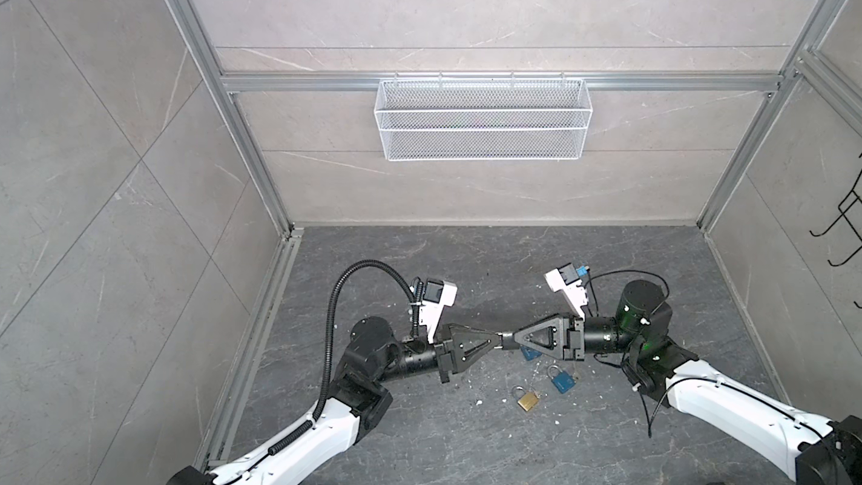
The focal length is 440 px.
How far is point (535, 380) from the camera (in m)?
0.939
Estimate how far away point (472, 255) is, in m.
1.169
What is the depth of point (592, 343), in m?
0.670
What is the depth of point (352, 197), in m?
1.202
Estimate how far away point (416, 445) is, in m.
0.855
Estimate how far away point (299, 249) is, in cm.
118.4
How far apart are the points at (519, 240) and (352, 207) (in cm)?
47.5
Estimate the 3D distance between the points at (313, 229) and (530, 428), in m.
0.786
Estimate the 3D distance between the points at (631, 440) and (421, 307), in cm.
52.3
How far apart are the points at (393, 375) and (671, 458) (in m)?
0.568
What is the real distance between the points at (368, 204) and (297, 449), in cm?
81.5
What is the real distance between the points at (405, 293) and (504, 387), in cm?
39.3
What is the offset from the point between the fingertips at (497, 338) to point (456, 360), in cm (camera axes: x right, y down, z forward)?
-6.4, 2.8, -2.9
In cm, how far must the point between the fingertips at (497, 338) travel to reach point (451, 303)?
10.1
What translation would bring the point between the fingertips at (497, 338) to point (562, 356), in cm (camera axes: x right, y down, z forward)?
9.5, 2.2, -3.3
